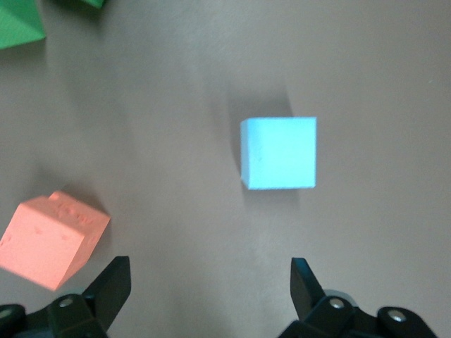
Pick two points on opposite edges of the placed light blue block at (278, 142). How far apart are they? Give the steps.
Actual span: about 6.2 cm
Edge pixels: (278, 117), (278, 189)
Span in pixels = 189 - 117 = 72 px
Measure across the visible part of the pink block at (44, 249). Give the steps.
Actual span: about 8.3 cm
Edge pixels: (29, 279), (72, 197)
Span in pixels = sqrt((72 - 29)^2 + (279 - 197)^2) = 93 px
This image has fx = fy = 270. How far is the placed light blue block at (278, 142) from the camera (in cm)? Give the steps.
Distance = focal length * actual span / span in pixels = 270 * 6.2 / 72 = 23.2 cm
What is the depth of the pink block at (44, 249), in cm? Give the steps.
Distance = focal length * actual span / span in pixels = 270 * 8.3 / 93 = 24.1 cm
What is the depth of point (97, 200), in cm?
29.4
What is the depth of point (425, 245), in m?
0.322
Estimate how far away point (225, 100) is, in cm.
28.8
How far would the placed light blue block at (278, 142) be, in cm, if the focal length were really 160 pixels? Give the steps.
Distance = focal length * actual span / span in pixels = 160 * 6.2 / 72 = 13.8 cm
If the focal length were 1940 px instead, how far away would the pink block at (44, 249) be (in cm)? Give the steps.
Distance = focal length * actual span / span in pixels = 1940 * 8.3 / 93 = 173.1 cm
